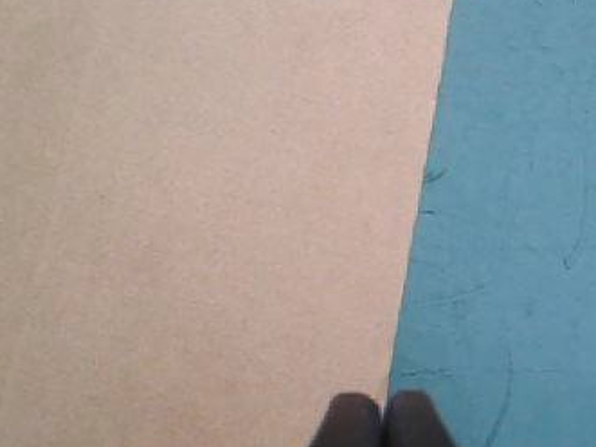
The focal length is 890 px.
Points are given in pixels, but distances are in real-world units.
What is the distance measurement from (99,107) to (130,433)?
0.297 feet

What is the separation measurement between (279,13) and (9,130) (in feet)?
0.27

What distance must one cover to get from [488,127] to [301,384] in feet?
0.30

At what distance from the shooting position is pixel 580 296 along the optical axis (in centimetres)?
24.9

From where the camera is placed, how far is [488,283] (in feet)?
0.82

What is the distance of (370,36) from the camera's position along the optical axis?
0.864 ft

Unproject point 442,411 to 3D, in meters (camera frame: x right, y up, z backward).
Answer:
(0.040, -0.052, -0.242)

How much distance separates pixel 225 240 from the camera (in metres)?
0.25

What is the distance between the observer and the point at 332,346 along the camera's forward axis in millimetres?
245

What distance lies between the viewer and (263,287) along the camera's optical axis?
24.8 centimetres

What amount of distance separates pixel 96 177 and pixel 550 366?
13.7 centimetres

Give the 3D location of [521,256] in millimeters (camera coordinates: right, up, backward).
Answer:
(64, -10, -251)

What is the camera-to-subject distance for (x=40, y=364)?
0.24m

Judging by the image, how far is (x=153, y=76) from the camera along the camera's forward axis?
259 millimetres

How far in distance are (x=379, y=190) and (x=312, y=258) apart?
0.03 m

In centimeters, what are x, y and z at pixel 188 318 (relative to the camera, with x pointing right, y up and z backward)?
(-3.0, -2.6, -24.6)

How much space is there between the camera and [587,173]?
0.842 ft

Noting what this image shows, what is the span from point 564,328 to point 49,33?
0.553ft
